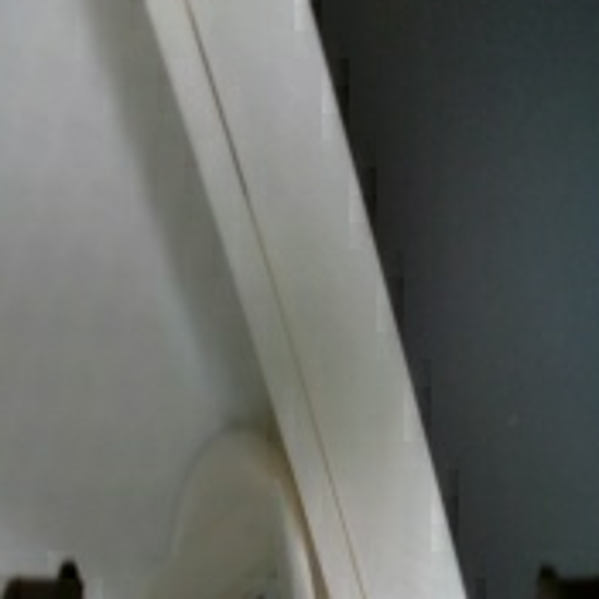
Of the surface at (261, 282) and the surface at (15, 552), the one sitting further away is the surface at (15, 552).
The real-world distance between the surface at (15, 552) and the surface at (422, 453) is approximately 10.1 centimeters.
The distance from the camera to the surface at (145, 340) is 13.1 centimeters.
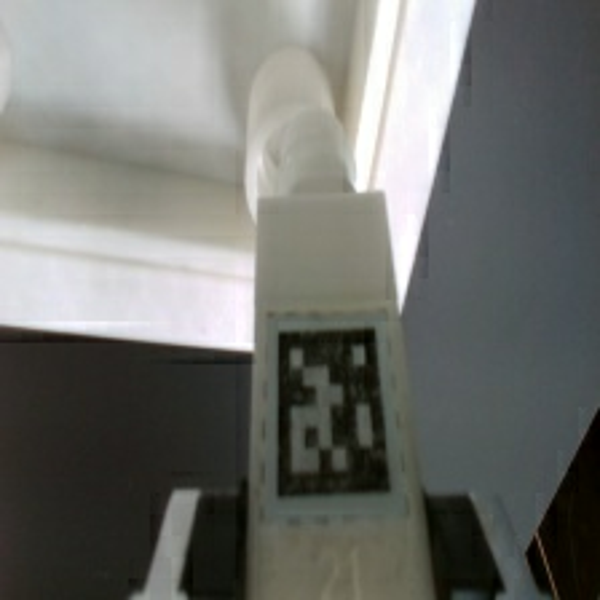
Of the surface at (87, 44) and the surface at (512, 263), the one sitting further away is the surface at (512, 263).
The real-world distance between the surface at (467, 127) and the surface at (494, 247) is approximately 4.2 centimeters.
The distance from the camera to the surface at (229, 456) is 23.6 centimeters.
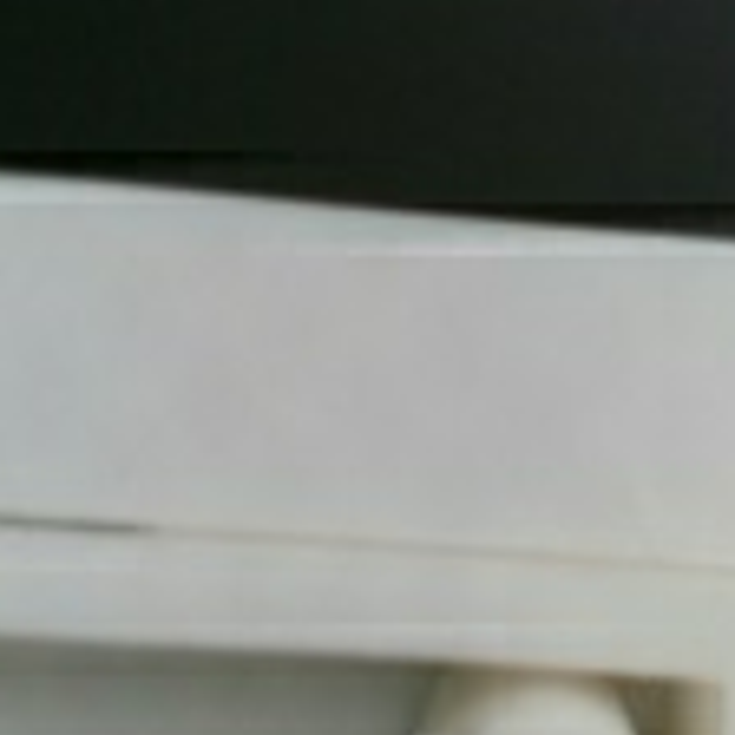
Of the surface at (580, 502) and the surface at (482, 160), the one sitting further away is the surface at (482, 160).
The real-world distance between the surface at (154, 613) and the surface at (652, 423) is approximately 5.4 centimeters.
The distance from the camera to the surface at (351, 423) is 11.2 centimeters.
